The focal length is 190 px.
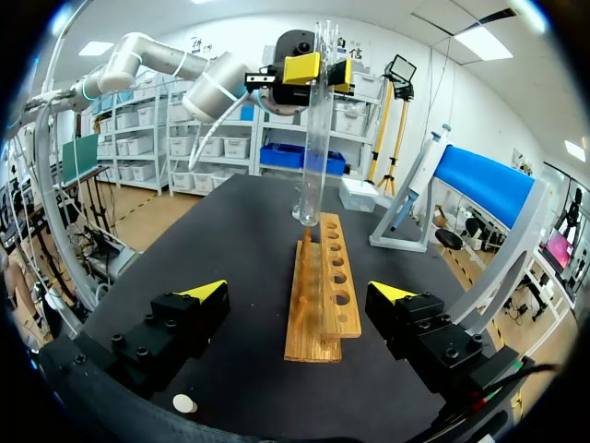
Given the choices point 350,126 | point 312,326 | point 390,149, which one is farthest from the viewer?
point 390,149

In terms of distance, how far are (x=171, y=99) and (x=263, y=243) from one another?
8.460ft

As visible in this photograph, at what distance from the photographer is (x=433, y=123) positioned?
194.7cm

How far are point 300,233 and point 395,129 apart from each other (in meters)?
2.29

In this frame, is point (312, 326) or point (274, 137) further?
point (274, 137)

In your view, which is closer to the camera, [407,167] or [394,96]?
[394,96]

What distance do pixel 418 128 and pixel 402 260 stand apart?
244.1 cm

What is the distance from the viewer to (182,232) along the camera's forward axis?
381 millimetres

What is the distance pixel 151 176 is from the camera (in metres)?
2.35

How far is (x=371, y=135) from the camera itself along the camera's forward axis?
192.9 centimetres

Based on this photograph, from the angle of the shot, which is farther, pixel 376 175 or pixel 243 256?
pixel 376 175

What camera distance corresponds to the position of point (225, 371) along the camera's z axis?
15.7cm

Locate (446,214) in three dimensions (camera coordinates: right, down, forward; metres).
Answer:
(2.030, -0.018, 2.113)

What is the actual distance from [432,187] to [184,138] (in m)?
2.34

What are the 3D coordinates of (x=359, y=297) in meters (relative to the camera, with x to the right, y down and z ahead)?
(0.101, 0.135, 0.291)

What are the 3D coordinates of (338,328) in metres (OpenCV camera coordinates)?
(0.036, 0.101, 0.152)

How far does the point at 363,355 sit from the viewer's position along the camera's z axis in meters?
0.19

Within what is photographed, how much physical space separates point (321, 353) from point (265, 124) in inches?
75.86

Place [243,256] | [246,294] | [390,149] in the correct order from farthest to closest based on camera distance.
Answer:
1. [390,149]
2. [243,256]
3. [246,294]

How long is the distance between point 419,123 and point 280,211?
2488 mm

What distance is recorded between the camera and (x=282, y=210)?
21.33 inches

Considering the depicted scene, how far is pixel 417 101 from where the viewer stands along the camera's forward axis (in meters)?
1.85

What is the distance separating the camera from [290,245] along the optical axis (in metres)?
0.40
